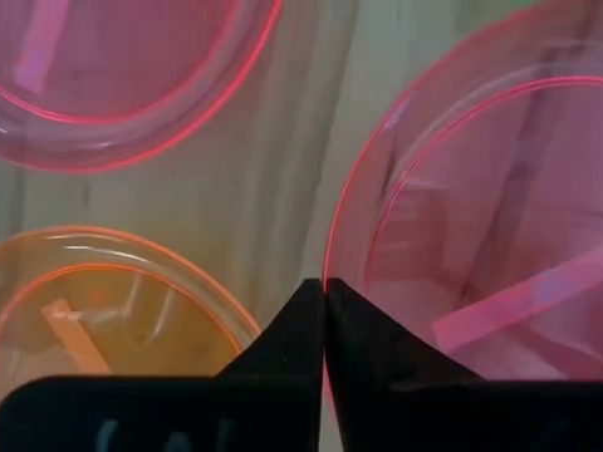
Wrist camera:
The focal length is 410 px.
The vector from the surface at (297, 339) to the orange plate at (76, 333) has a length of 130 millimeters.
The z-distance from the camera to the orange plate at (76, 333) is 161 millimeters.
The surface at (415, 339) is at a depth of 72 millimeters.
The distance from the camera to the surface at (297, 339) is 70 millimeters.
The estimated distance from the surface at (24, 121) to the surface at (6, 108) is 8 millimeters.
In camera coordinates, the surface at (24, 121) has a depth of 148 millimeters.
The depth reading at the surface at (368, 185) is 141 millimeters.
